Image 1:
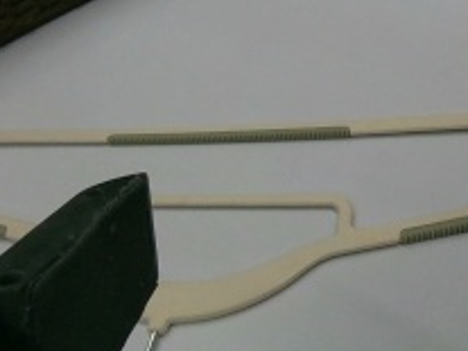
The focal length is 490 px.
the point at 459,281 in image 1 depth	19 centimeters
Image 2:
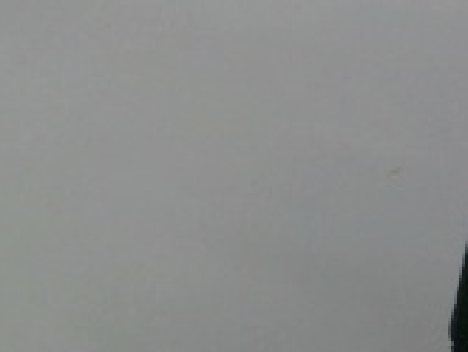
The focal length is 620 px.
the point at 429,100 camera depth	30 centimeters
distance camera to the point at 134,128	29 centimeters
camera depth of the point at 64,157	27 centimeters
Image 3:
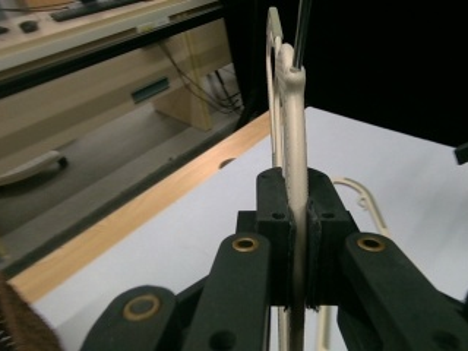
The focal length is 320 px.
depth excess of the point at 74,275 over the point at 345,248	39 centimeters
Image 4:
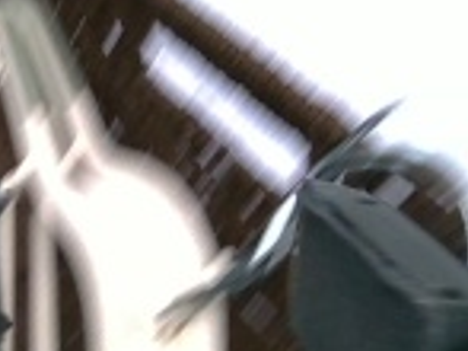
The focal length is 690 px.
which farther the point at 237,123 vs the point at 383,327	The point at 237,123
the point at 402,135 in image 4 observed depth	33 centimeters
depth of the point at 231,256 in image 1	23 centimeters
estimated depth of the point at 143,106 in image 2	30 centimeters
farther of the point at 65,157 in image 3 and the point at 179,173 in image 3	The point at 65,157 in image 3
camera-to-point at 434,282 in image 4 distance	8 centimeters
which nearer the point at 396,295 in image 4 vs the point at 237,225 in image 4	The point at 396,295 in image 4
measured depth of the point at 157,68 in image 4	25 centimeters
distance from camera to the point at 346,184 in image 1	24 centimeters
